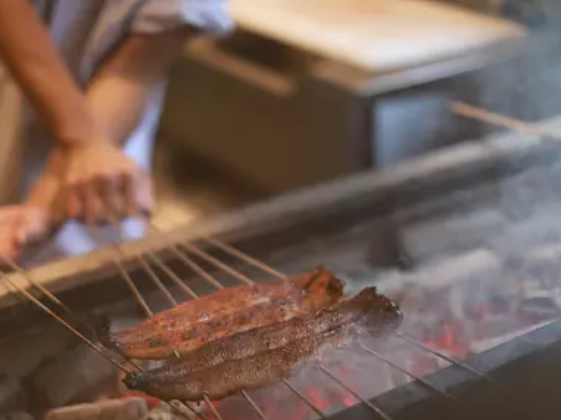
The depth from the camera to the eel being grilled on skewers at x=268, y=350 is 1.42 m.
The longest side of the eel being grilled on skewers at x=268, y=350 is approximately 0.27 m.
